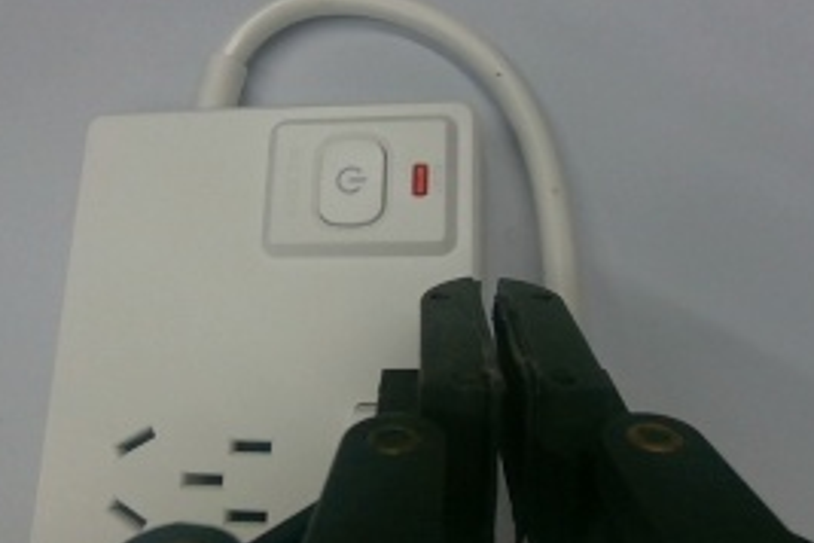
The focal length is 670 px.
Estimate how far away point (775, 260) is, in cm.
14.5
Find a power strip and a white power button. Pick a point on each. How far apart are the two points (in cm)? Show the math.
Power strip: pixel (275, 224), depth: about 13.3 cm
White power button: pixel (352, 163), depth: about 13.4 cm
Offset across the image: about 2.0 cm
Depth offset = 13.4 - 13.3 = 0.1 cm
Straight-line distance = sqrt(offset across the image^2 + depth offset^2) = sqrt(2.0^2 + 0.1^2) = 2.0 cm
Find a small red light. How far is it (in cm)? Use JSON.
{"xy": [419, 166], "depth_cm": 13.3}
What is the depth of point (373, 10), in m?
0.167
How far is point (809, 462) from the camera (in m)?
0.134
